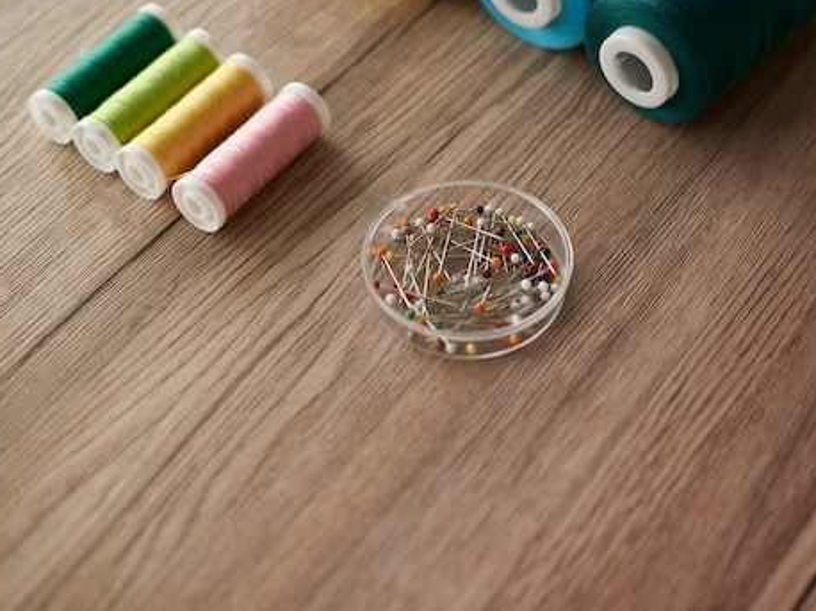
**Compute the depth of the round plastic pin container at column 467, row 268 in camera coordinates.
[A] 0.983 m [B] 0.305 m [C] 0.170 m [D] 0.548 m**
[D]

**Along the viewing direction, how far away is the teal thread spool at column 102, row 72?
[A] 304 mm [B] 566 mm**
[B]

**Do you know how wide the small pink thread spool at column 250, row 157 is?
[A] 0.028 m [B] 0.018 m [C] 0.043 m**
[B]

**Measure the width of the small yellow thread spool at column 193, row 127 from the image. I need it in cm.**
1.8 cm

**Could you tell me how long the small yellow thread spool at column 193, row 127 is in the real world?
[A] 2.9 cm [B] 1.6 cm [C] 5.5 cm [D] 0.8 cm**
[C]

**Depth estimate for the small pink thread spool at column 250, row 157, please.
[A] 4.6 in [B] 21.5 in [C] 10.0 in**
[B]

